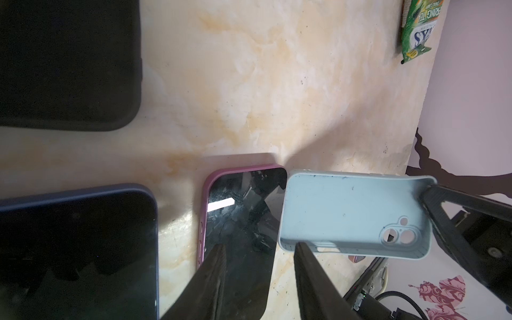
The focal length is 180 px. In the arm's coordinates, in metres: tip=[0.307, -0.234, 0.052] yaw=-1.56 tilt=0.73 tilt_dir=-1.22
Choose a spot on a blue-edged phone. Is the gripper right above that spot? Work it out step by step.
Blue-edged phone: pixel (77, 249)
Spot straight below the gripper: (224, 224)
Error right in the picture ≈ -0.067 m
Error up in the picture ≈ 0.019 m (measured in the arm's xy plane; from this camera angle, the point appears below the landing spot)
Picture right, in the arm's axes = (cos(yaw), sin(yaw)) = (cos(-1.56), sin(-1.56)) = (0.011, -1.000)
Picture up, in the arm's axes = (-sin(yaw), cos(yaw)) = (1.000, 0.011)
Move = error right * picture right + error up * picture up = -0.067 * (0.011, -1.000) + 0.019 * (1.000, 0.011) = (0.018, 0.067) m
Goal = tip + move = (0.307, -0.234) + (0.018, 0.067) = (0.325, -0.167) m
Length of the move = sqrt(0.018^2 + 0.067^2) = 0.069 m
Lined up (within 0.02 m)? 0.069 >= 0.02, so no
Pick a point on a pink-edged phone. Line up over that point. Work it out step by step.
Pink-edged phone: pixel (243, 211)
Spot straight below the gripper: (224, 224)
Error right in the picture ≈ 0.015 m
Error up in the picture ≈ 0.003 m
Picture right, in the arm's axes = (cos(yaw), sin(yaw)) = (cos(-1.56), sin(-1.56)) = (0.011, -1.000)
Picture up, in the arm's axes = (-sin(yaw), cos(yaw)) = (1.000, 0.011)
Move = error right * picture right + error up * picture up = 0.015 * (0.011, -1.000) + 0.003 * (1.000, 0.011) = (0.003, -0.015) m
Goal = tip + move = (0.307, -0.234) + (0.003, -0.015) = (0.310, -0.249) m
Length of the move = sqrt(0.003^2 + (-0.015)^2) = 0.015 m
Lined up already (within 0.02 m)? 0.015 < 0.02, so yes
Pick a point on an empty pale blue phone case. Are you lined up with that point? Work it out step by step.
Empty pale blue phone case: pixel (352, 211)
Spot straight below the gripper: (224, 224)
Error right in the picture ≈ 0.129 m
Error up in the picture ≈ -0.026 m (measured in the arm's xy plane; from this camera angle, the point appears above the landing spot)
Picture right, in the arm's axes = (cos(yaw), sin(yaw)) = (cos(-1.56), sin(-1.56)) = (0.011, -1.000)
Picture up, in the arm's axes = (-sin(yaw), cos(yaw)) = (1.000, 0.011)
Move = error right * picture right + error up * picture up = 0.129 * (0.011, -1.000) + (-0.026) * (1.000, 0.011) = (-0.025, -0.129) m
Goal = tip + move = (0.307, -0.234) + (-0.025, -0.129) = (0.282, -0.363) m
Length of the move = sqrt((-0.025)^2 + (-0.129)^2) = 0.131 m
Lined up (within 0.02 m)? 0.131 >= 0.02, so no
